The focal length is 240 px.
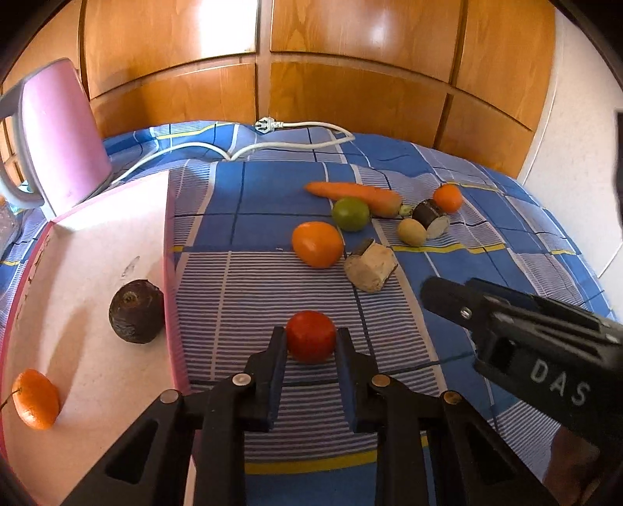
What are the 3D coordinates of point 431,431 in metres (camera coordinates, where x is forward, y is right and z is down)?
(0.060, 0.042, 0.054)

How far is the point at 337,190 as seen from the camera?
24.2cm

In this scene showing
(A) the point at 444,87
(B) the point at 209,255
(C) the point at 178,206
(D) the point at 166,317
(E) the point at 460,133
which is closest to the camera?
(D) the point at 166,317

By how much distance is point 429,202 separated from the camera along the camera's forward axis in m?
0.213

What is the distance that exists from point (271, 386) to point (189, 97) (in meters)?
0.478

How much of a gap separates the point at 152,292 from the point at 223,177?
176mm

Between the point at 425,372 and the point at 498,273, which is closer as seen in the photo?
the point at 425,372

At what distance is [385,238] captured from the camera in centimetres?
21.7

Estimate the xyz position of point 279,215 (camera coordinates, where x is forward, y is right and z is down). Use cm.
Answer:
(22.5, -2.8, -5.4)

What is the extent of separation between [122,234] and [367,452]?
10.55 inches

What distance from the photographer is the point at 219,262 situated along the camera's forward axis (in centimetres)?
17.7

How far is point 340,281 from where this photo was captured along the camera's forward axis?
0.175 meters

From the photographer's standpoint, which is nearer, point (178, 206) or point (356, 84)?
point (178, 206)

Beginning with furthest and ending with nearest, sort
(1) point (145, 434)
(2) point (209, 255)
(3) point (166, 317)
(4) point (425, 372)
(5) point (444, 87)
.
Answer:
(5) point (444, 87) > (2) point (209, 255) > (4) point (425, 372) > (3) point (166, 317) > (1) point (145, 434)

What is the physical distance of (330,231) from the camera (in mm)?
173

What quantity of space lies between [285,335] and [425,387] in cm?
9.1

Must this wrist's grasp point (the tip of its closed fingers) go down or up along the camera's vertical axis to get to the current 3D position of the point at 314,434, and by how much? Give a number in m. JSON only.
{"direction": "down", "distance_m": 0.048}

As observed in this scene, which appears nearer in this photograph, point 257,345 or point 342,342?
point 342,342

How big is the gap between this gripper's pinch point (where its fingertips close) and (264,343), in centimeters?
2.8

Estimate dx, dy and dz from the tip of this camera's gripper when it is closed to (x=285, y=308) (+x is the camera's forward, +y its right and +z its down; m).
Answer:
(0.024, -0.015, -0.011)

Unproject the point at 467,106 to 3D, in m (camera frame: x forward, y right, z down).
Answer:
(0.359, 0.362, -0.379)

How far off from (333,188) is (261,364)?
20.4 cm

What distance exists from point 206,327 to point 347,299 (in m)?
0.097

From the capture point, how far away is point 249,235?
0.201 m

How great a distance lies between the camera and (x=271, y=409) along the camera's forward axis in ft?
0.222

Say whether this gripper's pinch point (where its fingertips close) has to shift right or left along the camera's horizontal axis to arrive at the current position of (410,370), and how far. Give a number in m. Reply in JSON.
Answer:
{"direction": "right", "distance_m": 0.062}

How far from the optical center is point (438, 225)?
0.687 ft
